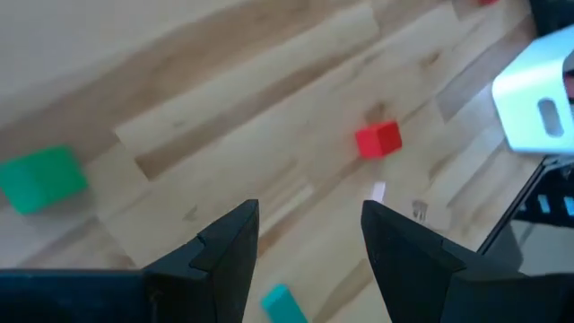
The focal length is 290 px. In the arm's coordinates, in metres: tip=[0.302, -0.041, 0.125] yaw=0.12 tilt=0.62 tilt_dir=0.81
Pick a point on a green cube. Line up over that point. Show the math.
Green cube: at (40, 179)
Spot straight below the gripper: (217, 192)
Error right in the image ≈ -0.109 m
Error up in the image ≈ 0.012 m
Image right, in the arm's axes = (cos(yaw), sin(yaw)) = (cos(0.12), sin(0.12)) = (0.993, 0.120)
Image up, in the arm's axes = (-sin(yaw), cos(yaw)) = (-0.120, 0.993)
Move = error right × image right + error up × image up = -0.109 × (0.993, 0.120) + 0.012 × (-0.120, 0.993) = (-0.110, -0.001) m
Target = tip + move = (0.302, -0.041) + (-0.110, -0.001) = (0.192, -0.042) m
Length of the move = √((-0.110)² + (-0.001)²) = 0.110 m
Lined up before moving (within 0.02 m)? 0.110 ≥ 0.02, so no
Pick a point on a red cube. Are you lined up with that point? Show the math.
Red cube: at (378, 139)
Spot straight below the gripper: (217, 192)
Error right in the image ≈ 0.147 m
Error up in the image ≈ 0.048 m
Image right, in the arm's axes = (cos(yaw), sin(yaw)) = (cos(0.12), sin(0.12)) = (0.993, 0.120)
Image up, in the arm's axes = (-sin(yaw), cos(yaw)) = (-0.120, 0.993)
Move = error right × image right + error up × image up = 0.147 × (0.993, 0.120) + 0.048 × (-0.120, 0.993) = (0.140, 0.065) m
Target = tip + move = (0.302, -0.041) + (0.140, 0.065) = (0.442, 0.024) m
Length of the move = √(0.140² + 0.065²) = 0.154 m
Lined up (within 0.02 m)? 0.154 ≥ 0.02, so no
